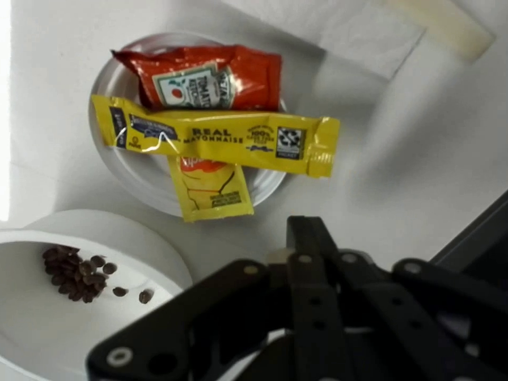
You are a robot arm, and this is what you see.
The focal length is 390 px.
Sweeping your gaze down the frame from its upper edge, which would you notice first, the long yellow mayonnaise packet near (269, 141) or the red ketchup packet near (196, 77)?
The red ketchup packet

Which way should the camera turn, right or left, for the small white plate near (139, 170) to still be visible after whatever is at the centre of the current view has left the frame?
Left

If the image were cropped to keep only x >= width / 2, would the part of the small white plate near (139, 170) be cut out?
Yes

